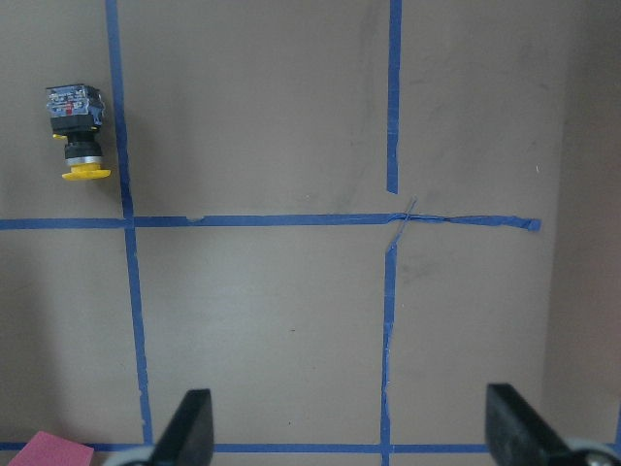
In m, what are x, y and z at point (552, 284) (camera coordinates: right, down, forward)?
(0.223, 0.047, 0.417)

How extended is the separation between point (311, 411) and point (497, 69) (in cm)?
36.0

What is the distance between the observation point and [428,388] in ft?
1.45

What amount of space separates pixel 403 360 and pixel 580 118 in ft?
0.88

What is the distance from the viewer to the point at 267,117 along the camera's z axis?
394 millimetres

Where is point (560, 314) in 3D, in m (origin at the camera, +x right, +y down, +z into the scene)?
(0.234, 0.075, 0.422)

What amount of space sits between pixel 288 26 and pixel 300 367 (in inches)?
12.25

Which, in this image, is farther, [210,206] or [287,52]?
[210,206]

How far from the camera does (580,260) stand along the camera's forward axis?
1.350 feet

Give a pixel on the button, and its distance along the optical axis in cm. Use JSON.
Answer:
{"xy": [75, 132], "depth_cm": 37.3}

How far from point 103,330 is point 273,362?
0.554ft

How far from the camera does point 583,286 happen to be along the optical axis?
1.366 feet

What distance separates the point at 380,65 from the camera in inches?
15.04

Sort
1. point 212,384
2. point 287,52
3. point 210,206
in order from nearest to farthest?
point 287,52 → point 210,206 → point 212,384

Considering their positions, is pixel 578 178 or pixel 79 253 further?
pixel 79 253

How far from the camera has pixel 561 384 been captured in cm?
43.7

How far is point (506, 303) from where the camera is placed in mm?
422

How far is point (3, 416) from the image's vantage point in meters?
0.46
